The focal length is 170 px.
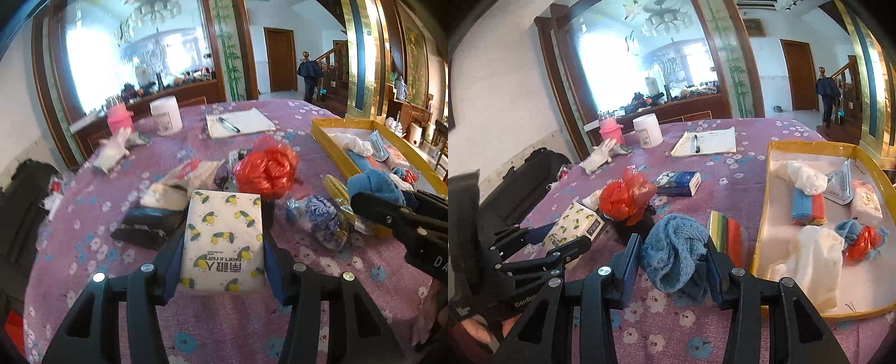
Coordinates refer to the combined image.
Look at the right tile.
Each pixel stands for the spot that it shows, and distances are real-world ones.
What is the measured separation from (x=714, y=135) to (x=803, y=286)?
1.605 feet

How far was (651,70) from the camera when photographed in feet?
3.755

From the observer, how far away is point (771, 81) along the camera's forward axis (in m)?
3.015

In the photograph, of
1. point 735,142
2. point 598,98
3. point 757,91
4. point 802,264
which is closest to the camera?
point 802,264

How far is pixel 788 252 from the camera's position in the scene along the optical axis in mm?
146

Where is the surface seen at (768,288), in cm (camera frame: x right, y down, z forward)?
(4.9, 4.6, 6.4)

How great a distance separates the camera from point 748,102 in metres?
1.093

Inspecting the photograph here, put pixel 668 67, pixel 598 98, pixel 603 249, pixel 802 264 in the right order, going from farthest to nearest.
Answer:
pixel 598 98 → pixel 668 67 → pixel 603 249 → pixel 802 264

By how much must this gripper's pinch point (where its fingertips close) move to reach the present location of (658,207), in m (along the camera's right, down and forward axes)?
(-0.019, -0.013, 0.157)

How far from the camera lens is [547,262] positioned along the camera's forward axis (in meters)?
0.108

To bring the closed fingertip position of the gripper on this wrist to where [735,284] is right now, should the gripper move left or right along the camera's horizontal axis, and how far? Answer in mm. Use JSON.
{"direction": "right", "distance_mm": 30}

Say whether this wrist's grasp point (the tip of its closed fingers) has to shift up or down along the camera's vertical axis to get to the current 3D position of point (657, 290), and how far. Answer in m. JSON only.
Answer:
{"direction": "down", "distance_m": 0.067}

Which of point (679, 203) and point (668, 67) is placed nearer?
point (679, 203)

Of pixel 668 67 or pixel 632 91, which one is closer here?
pixel 668 67

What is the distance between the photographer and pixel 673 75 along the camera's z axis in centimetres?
110.6

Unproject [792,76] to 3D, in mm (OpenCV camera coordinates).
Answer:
(3139, -2971, 2727)

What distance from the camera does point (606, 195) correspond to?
187 mm

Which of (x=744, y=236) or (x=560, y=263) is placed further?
(x=744, y=236)

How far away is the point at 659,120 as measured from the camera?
118.6cm

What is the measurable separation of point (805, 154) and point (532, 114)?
2.021 meters

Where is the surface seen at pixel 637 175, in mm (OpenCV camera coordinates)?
(-34, -20, 187)

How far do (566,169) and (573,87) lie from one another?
0.792m

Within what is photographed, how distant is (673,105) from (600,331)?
1263mm

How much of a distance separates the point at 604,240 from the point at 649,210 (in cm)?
11.7

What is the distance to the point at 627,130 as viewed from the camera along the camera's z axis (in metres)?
1.282

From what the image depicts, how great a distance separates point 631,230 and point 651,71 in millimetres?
1413

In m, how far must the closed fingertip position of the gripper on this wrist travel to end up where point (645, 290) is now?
0.083
